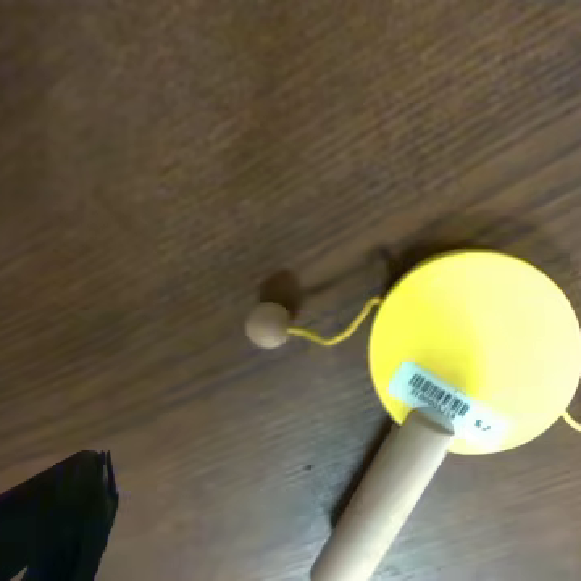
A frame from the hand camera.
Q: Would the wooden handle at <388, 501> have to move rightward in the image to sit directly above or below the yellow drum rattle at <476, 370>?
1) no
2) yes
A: 2
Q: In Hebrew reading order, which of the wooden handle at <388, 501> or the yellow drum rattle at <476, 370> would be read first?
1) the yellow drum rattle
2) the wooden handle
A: 1
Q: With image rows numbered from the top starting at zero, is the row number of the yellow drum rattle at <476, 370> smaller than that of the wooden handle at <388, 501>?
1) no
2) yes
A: 2
